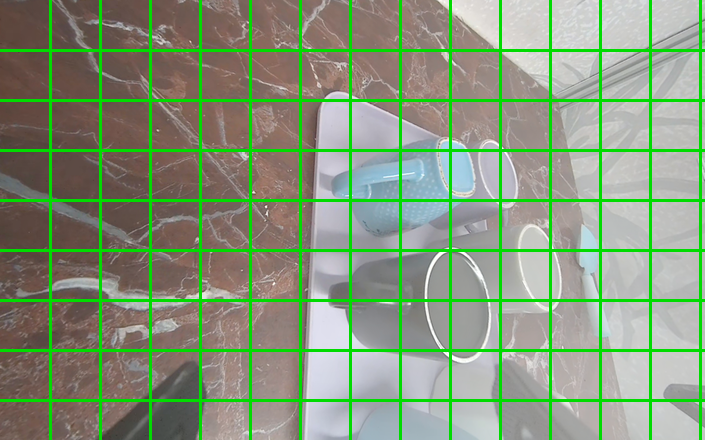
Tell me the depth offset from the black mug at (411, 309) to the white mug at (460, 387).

9.3 cm

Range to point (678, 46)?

63.8 cm

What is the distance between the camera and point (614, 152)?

72.5 cm

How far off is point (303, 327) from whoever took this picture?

27.4 cm

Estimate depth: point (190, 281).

23.1 cm

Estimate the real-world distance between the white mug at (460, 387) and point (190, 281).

26.8 cm

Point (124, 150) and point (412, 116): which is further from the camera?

point (412, 116)

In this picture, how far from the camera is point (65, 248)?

19.4 cm

